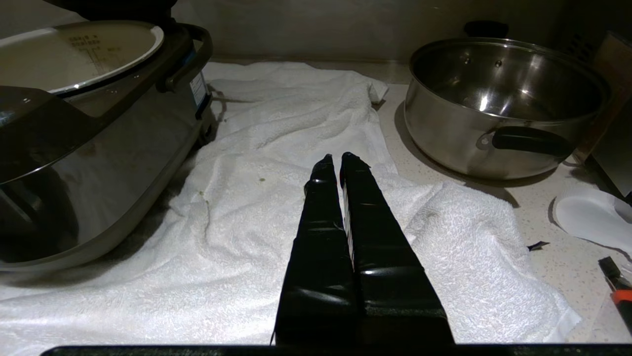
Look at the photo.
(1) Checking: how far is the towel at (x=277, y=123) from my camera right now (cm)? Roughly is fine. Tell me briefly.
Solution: I'd say 51cm.
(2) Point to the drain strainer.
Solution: I don't see the drain strainer anywhere in the frame.
